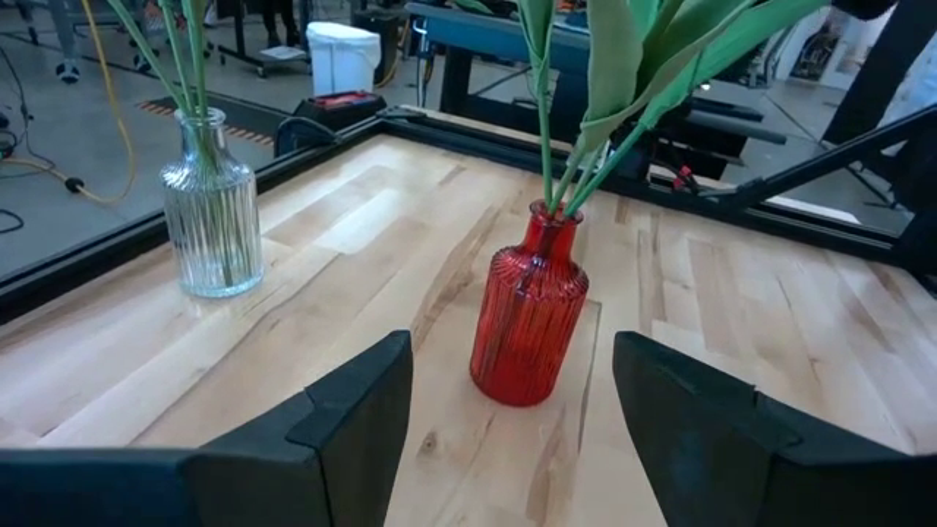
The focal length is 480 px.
What is the depth of the red vase at x=538, y=283 relative to the leaf at x=617, y=51, as seen from the camera: closer or farther?
farther
Picture-wise, does getting the leaf at x=617, y=51 to the red vase at x=538, y=283 require moving it down or up?
down
If the robot moves its gripper to the left, does the gripper head away from the leaf at x=617, y=51?
yes
The red vase at x=538, y=283 to the right of fingertips?
yes
